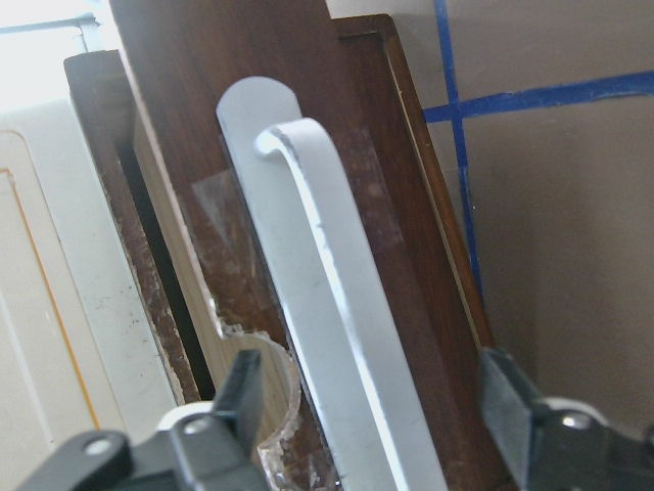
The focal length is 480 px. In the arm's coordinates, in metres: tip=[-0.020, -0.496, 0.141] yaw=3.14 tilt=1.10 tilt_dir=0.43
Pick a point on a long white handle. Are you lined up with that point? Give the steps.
Long white handle: at (337, 338)
Where the gripper would land, going straight down: (369, 359)
Error right in the image ≈ -0.009 m
Error up in the image ≈ 0.005 m
Image right, in the arm's axes = (cos(yaw), sin(yaw)) = (cos(3.14), sin(3.14)) = (-1.000, 0.002)
Image up, in the arm's axes = (-sin(yaw), cos(yaw)) = (-0.002, -1.000)
Move = error right · image right + error up · image up = -0.009 · (-1.000, 0.002) + 0.005 · (-0.002, -1.000) = (0.009, -0.005) m
New position = tip + move = (-0.020, -0.496) + (0.009, -0.005) = (-0.011, -0.501) m
Length of the move = √(0.009² + (-0.005)²) = 0.010 m
Lined up (within 0.02 m)? 0.010 < 0.02, so yes
